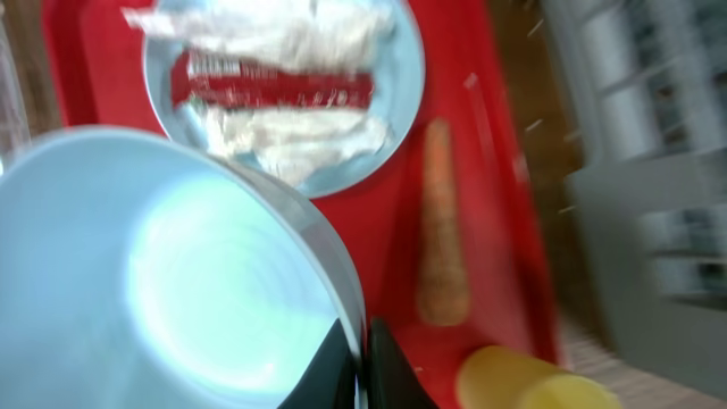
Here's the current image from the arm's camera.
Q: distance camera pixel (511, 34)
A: It's 29.6 cm away.
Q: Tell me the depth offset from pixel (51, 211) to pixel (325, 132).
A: Estimated 14.6 cm.
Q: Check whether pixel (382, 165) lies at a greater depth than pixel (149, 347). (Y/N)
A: Y
